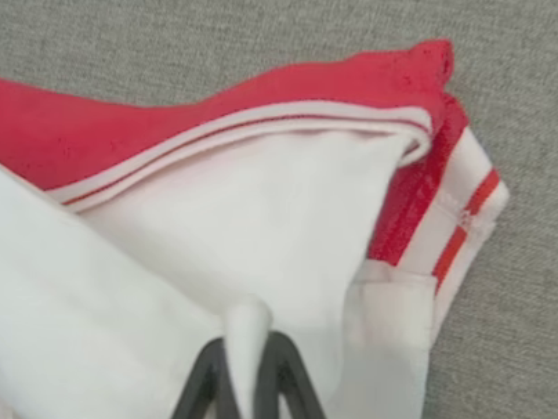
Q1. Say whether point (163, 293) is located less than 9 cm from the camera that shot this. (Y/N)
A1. N.

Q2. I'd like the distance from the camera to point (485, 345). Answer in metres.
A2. 0.169 m.

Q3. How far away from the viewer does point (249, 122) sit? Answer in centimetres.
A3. 15.6 cm.

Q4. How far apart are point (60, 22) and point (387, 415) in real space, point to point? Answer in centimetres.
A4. 14.8 cm.

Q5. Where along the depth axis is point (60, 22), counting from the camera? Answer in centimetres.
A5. 20.7 cm.

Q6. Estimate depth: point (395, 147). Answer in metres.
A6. 0.143 m.

